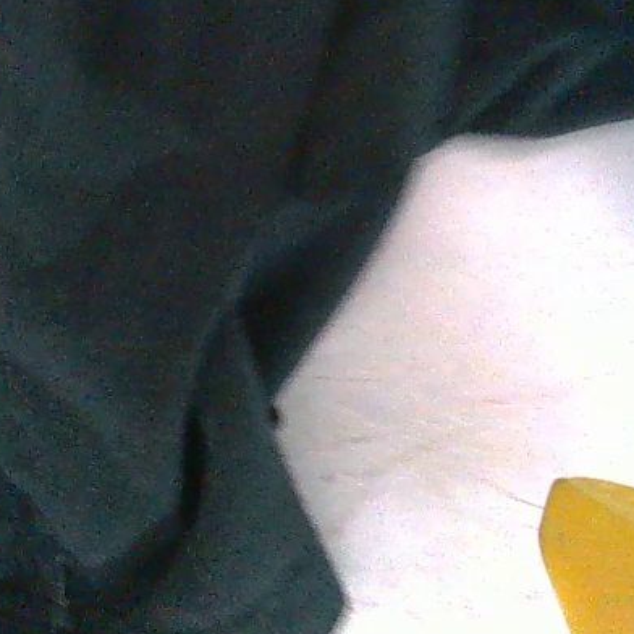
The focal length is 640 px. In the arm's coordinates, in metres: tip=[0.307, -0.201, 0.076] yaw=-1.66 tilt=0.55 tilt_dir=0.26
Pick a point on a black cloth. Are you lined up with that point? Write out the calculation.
Black cloth: pixel (110, 125)
Going straight down, the gripper lands at: (270, 450)
Error right in the picture ~ -0.033 m
Error up in the picture ~ 0.071 m
Picture right, in the arm's axes = (cos(yaw), sin(yaw)) = (cos(-1.66), sin(-1.66)) = (-0.089, -0.996)
Picture up, in the arm's axes = (-sin(yaw), cos(yaw)) = (0.996, -0.089)
Move = error right * picture right + error up * picture up = -0.033 * (-0.089, -0.996) + 0.071 * (0.996, -0.089) = (0.074, 0.027) m
Target = tip + move = (0.307, -0.201) + (0.074, 0.027) = (0.381, -0.174) m
Length of the move = sqrt(0.074**2 + 0.027**2) = 0.079 m
Lined up (within 0.02 m)? 0.079 >= 0.02, so no
